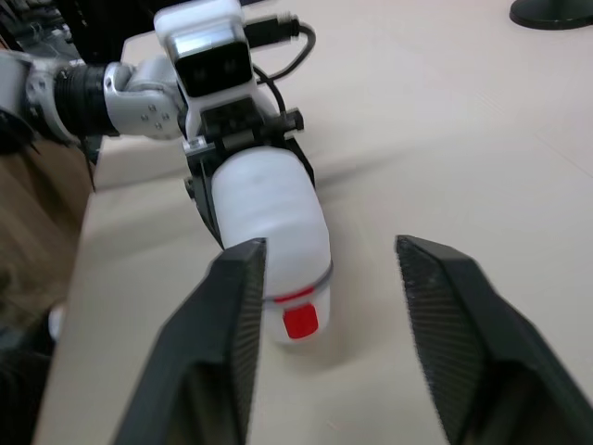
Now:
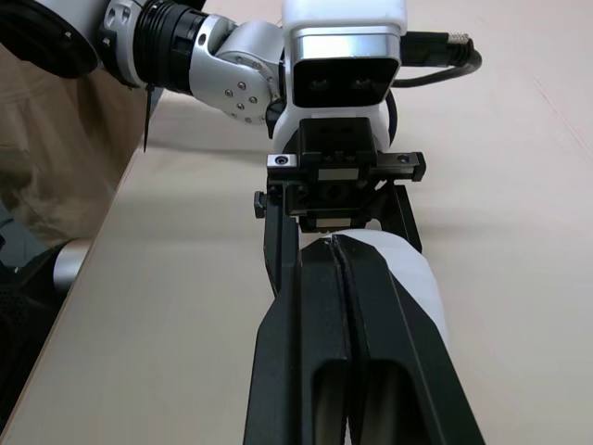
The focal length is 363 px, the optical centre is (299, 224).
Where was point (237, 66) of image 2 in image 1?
[143, 92]
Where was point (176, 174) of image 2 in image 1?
[128, 204]
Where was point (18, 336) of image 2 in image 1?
[33, 387]
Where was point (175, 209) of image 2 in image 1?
[135, 230]
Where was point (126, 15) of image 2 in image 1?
[42, 84]
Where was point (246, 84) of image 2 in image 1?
[155, 105]
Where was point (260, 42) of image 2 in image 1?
[157, 71]
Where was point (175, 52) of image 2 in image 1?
[91, 102]
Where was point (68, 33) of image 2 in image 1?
[2, 114]
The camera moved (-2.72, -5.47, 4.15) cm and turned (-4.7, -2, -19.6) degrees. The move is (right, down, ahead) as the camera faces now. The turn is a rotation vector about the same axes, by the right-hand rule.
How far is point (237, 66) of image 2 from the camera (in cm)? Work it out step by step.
Match in image 1: (143, 92)
Lens distortion: small
Without the rotation = (143, 92) rotated by (4.7, 2, 19.6) degrees = (211, 15)
Disparity in y = 15 − 66 = -51 px
Pixels from centre = 15 − 224 = -209 px
Depth = (focal length × move down − pixels from centre × move ahead) ÷ disparity = (363 × (-5.47) − (-209) × 4.15) ÷ (-51) = (-1985.61 − (-867.35)) ÷ (-51) = -1118.26 ÷ (-51) = 21.9 cm
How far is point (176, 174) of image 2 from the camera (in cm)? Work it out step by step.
Match in image 1: (128, 204)
Lens distortion: small
Without the rotation = (128, 204) rotated by (4.7, 2, 19.6) degrees = (162, 121)
Disparity in y = 121 − 174 = -53 px
Pixels from centre = 121 − 224 = -103 px
Depth = (focal length × move down − pixels from centre × move ahead) ÷ disparity = (363 × (-5.47) − (-103) × 4.15) ÷ (-53) = (-1985.61 − (-427.45)) ÷ (-53) = -1558.16 ÷ (-53) = 29.4 cm
